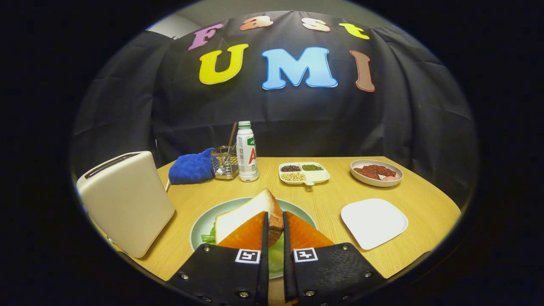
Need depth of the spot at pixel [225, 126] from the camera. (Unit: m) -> 0.672
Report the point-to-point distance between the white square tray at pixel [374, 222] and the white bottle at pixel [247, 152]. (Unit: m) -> 0.388
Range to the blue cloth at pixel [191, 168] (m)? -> 0.390
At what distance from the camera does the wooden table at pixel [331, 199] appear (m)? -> 0.311
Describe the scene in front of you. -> Your two black gripper fingers with orange parts reach over a plate holding bread on a wooden table. Around it are a cream-coloured appliance that looks like a toaster, a blue cloth, a white bottle, a divided dish of food, a bowl of reddish food and an empty white plate. Behind the table, colourful letters spelling "Fast UMI" hang on a black curtain.
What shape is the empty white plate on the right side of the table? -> It is roughly square with rounded corners.
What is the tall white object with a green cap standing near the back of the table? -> A bottle
